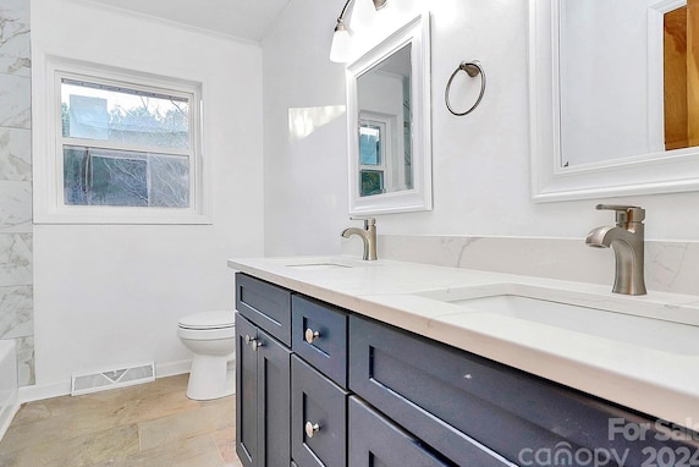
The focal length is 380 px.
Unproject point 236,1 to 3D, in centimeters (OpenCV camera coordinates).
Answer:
(-72, -147, 241)

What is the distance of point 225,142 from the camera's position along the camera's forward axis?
281 cm

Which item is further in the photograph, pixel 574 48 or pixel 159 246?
pixel 159 246

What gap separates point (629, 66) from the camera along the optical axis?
0.86m

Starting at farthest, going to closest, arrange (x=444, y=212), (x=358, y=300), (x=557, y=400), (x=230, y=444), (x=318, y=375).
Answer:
(x=230, y=444), (x=444, y=212), (x=318, y=375), (x=358, y=300), (x=557, y=400)

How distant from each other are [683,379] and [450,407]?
11.4 inches

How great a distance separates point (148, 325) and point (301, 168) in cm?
149

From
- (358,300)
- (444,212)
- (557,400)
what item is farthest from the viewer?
(444,212)

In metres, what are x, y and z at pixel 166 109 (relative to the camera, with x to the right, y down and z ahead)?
(-1.32, -0.90, 2.75)

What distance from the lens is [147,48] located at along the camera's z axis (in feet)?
8.37

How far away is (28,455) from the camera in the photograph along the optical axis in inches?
66.4

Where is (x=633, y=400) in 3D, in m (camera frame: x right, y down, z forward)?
(0.25, 0.15, 0.34)

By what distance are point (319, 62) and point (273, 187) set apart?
980 millimetres

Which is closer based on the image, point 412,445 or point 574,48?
point 412,445

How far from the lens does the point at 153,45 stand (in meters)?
2.57

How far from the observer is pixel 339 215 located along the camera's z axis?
195cm

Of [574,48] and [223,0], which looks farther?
[223,0]

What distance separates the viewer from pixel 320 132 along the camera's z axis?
2.10 metres

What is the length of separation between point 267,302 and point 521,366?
0.89 m

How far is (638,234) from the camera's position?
0.76m

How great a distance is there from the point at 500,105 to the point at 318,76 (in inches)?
50.1

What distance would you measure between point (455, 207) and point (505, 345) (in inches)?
34.2

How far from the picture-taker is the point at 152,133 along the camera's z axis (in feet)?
8.81
